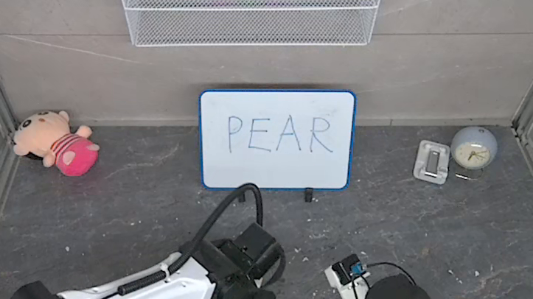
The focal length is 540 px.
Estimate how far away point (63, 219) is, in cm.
107.1
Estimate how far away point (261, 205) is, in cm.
79.4
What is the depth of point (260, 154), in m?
1.061
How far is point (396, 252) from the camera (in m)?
1.022
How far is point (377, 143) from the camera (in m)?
1.208
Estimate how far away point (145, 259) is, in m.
1.017
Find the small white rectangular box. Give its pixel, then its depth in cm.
(431, 162), 114.4 cm
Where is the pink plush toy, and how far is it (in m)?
(50, 135), 1.121 m
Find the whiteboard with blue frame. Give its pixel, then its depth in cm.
(284, 138), 104.8 cm
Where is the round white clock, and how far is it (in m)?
(474, 147), 1.095 m
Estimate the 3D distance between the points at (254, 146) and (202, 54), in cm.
24.0
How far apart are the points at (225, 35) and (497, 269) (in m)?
0.665
